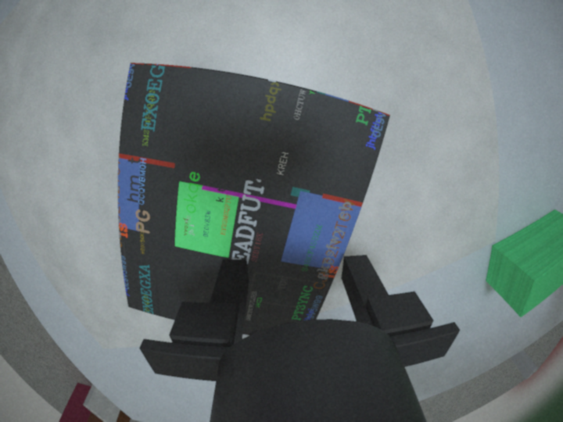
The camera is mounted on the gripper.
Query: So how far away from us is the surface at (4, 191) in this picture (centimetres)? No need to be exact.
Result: 15 centimetres.
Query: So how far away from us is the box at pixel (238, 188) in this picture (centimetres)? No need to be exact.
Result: 13 centimetres.
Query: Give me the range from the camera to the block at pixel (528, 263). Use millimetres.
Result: 148 millimetres.
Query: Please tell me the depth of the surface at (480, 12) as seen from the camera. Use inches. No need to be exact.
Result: 4 inches.
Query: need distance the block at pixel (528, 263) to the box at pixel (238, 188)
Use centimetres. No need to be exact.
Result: 25 centimetres.
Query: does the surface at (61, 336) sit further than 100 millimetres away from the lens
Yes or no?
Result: Yes.
